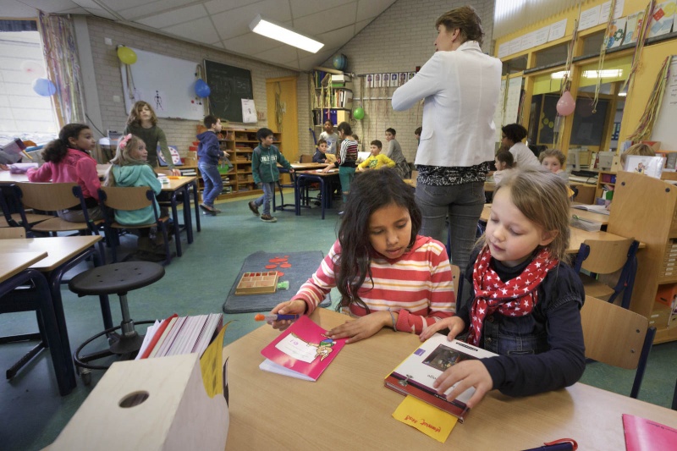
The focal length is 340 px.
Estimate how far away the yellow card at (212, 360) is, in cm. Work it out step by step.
Edge pixels: (224, 324), (218, 394)
Real size ~ 10.9 cm
Size in pixels = sqrt((224 - 218)**2 + (394 - 324)**2) = 70 px
Depth = focal length * real size / size in pixels = 340 * 10.9 / 70 = 52.9 cm
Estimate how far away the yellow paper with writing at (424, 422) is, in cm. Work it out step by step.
Edge pixels: (398, 405), (451, 432)
Real size ~ 11.1 cm
Size in pixels = sqrt((451 - 398)**2 + (432 - 405)**2) = 59 px
Depth = focal length * real size / size in pixels = 340 * 11.1 / 59 = 64.0 cm
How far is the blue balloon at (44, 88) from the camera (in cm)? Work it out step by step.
Edge pixels: (33, 87), (55, 87)
Real size ~ 29.2 cm
Size in pixels = 55 - 33 = 22 px
Depth = focal length * real size / size in pixels = 340 * 29.2 / 22 = 451.3 cm
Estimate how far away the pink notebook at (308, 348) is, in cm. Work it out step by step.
Edge pixels: (308, 317), (265, 371)
Real size ~ 16.8 cm
Size in pixels = sqrt((308 - 265)**2 + (371 - 317)**2) = 69 px
Depth = focal length * real size / size in pixels = 340 * 16.8 / 69 = 82.8 cm
